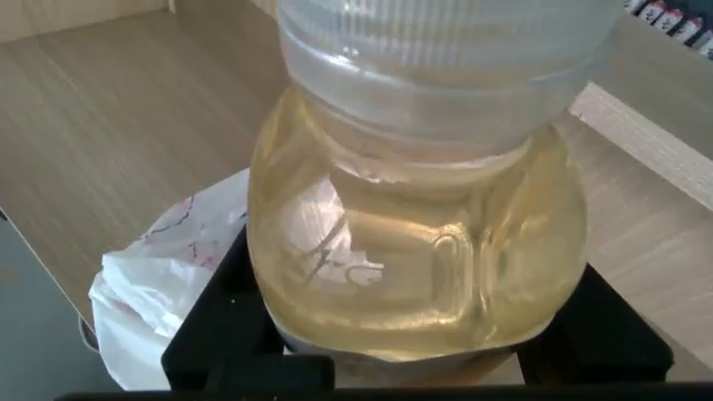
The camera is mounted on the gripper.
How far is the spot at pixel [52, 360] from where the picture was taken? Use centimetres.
It's roughly 86.8 cm from the lens.

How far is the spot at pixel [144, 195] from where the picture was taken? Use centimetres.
It's roughly 39.7 cm from the lens.

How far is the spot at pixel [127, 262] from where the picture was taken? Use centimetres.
It's roughly 25.0 cm from the lens.

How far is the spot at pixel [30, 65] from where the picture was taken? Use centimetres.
It's roughly 45.4 cm from the lens.

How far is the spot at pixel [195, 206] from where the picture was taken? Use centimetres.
It's roughly 33.7 cm from the lens.

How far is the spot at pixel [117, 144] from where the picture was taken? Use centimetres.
It's roughly 42.3 cm from the lens.

